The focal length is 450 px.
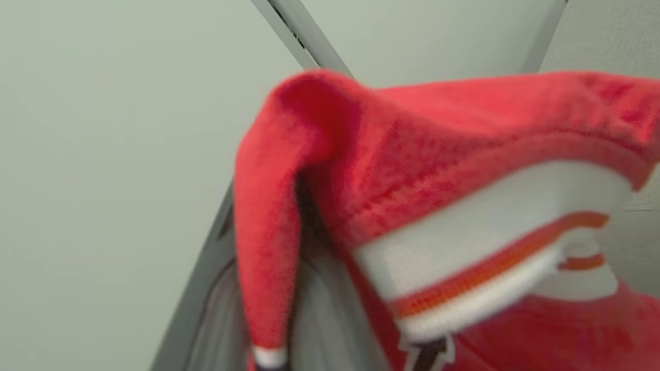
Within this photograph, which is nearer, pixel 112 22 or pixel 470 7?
pixel 112 22

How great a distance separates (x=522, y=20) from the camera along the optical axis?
1.13m

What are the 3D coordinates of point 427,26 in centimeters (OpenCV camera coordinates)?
(18.6, -30.8, 88.5)

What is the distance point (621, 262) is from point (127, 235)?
0.52 m

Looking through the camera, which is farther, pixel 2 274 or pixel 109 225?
pixel 109 225

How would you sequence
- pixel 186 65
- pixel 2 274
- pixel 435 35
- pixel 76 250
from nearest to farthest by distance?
1. pixel 2 274
2. pixel 76 250
3. pixel 186 65
4. pixel 435 35

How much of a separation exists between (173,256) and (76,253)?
115 millimetres

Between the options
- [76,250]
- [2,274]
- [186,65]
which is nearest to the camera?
[2,274]

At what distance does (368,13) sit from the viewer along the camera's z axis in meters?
0.78

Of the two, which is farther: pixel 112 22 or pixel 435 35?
pixel 435 35

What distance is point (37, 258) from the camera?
41.8 centimetres

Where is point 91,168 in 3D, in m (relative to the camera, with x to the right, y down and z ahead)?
(-0.260, -0.018, 0.458)

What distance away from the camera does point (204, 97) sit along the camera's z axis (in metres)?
0.56

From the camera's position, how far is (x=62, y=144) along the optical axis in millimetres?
436

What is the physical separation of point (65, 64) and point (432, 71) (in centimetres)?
66.1

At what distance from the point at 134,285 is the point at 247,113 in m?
0.27

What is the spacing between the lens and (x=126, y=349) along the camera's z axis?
484mm

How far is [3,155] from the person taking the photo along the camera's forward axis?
0.39m

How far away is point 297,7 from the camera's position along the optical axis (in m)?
0.67

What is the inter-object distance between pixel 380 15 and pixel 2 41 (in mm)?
600

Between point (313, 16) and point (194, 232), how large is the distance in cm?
38.0

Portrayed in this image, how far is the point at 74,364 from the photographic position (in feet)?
1.45

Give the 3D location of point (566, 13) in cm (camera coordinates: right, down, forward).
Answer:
(39.3, -28.9, 79.2)
